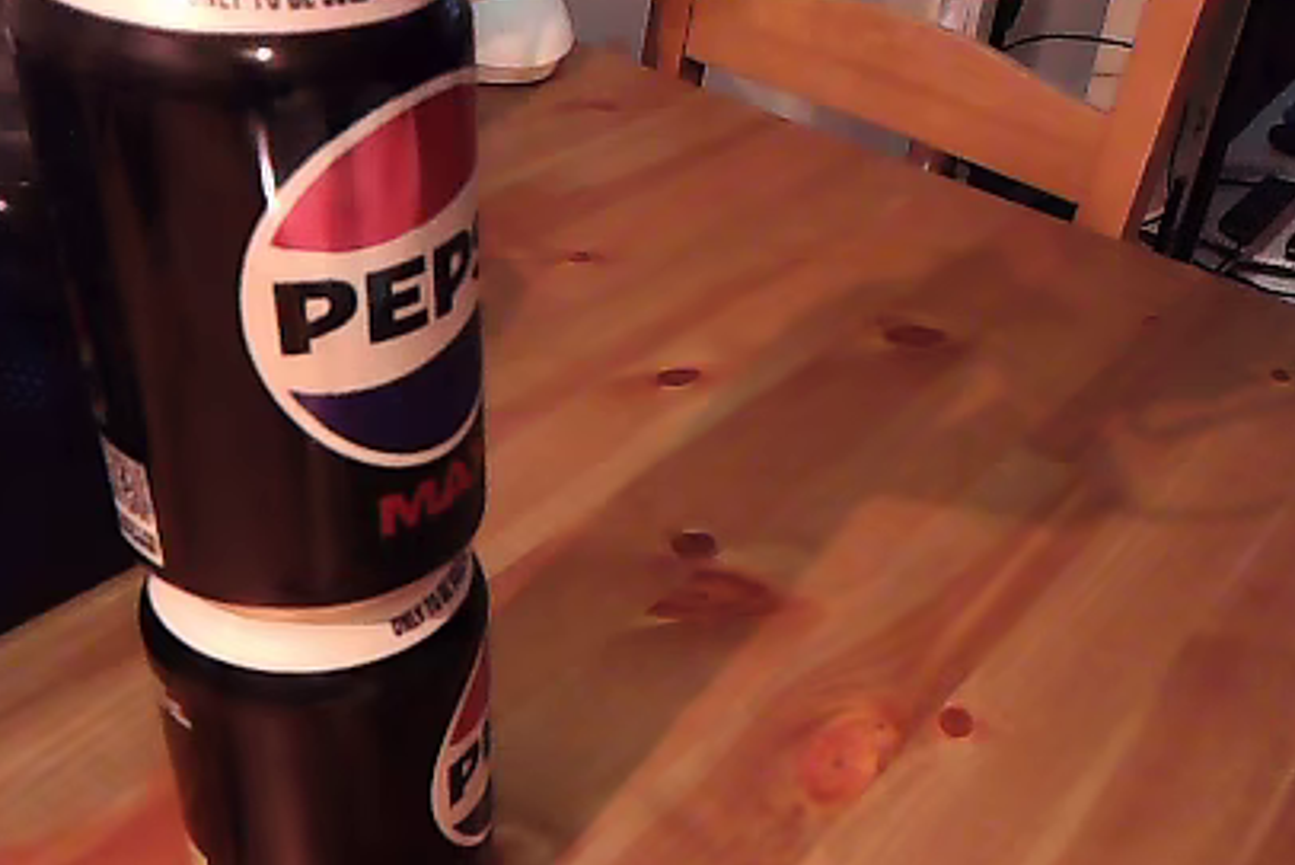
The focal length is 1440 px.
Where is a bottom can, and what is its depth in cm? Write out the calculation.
Position in the image: (330, 742)
Edge pixels: (180, 794), (489, 769)
Size in pixels = √((489 - 180)² + (794 - 769)²) = 310 px
Real size ≈ 6.0 cm
Depth = focal length · real size / size in pixels = 1440 · 6.0 / 310 = 27.9 cm
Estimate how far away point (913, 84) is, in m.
0.82
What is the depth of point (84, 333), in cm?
22.4
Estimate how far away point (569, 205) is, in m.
0.66
